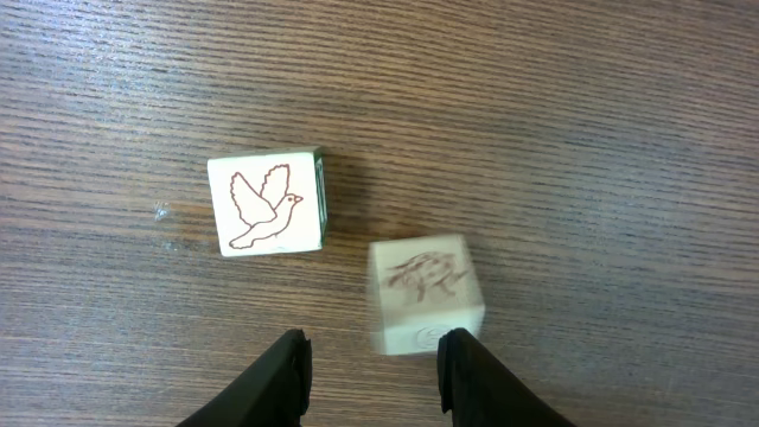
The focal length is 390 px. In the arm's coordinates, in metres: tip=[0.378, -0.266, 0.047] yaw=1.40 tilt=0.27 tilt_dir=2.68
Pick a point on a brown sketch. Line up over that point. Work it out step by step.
Brown sketch: at (421, 291)
Going straight down, the gripper lands at: (371, 299)
Offset right in the image ≈ 0.017 m
Offset up in the image ≈ 0.004 m
Image right, in the arm's axes = (cos(yaw), sin(yaw)) = (cos(1.40), sin(1.40)) = (0.170, 0.985)
Image up, in the arm's axes = (-sin(yaw), cos(yaw)) = (-0.985, 0.170)
Move = offset right * image right + offset up * image up = 0.017 * (0.170, 0.985) + 0.004 * (-0.985, 0.170) = (-0.001, 0.017) m
Target = tip + move = (0.378, -0.266) + (-0.001, 0.017) = (0.377, -0.249) m
Distance to move = sqrt((-0.001)^2 + 0.017^2) = 0.017 m
Lined up to begin with (within 0.02 m)? 0.017 < 0.02, so yes
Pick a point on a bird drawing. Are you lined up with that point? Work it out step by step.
Bird drawing: at (266, 204)
Going straight down, the gripper lands at: (371, 299)
Offset right in the image ≈ -0.031 m
Offset up in the image ≈ 0.032 m
Image right, in the arm's axes = (cos(yaw), sin(yaw)) = (cos(1.40), sin(1.40)) = (0.170, 0.985)
Image up, in the arm's axes = (-sin(yaw), cos(yaw)) = (-0.985, 0.170)
Move = offset right * image right + offset up * image up = -0.031 * (0.170, 0.985) + 0.032 * (-0.985, 0.170) = (-0.037, -0.025) m
Target = tip + move = (0.378, -0.266) + (-0.037, -0.025) = (0.341, -0.291) m
Distance to move = sqrt((-0.037)^2 + (-0.025)^2) = 0.045 m
Lined up (within 0.02 m)? 0.045 >= 0.02, so no
